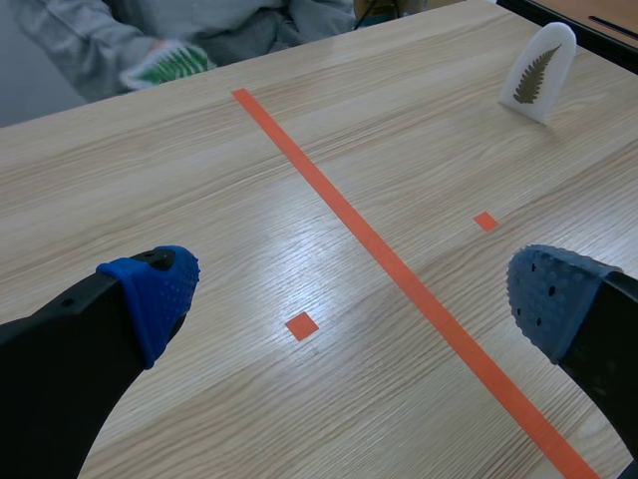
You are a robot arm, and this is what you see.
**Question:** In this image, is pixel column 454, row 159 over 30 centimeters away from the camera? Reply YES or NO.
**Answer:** YES

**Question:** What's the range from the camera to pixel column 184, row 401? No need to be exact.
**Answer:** It's roughly 27 centimeters from the lens.

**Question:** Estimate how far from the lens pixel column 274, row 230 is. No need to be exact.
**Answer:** Approximately 36 centimeters.

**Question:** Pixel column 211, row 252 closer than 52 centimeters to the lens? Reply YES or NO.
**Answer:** YES

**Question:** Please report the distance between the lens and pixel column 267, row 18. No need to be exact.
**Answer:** The depth is 63 centimeters.

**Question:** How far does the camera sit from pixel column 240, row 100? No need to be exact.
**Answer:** About 46 centimeters.

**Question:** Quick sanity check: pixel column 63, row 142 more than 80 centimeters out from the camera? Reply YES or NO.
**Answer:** NO

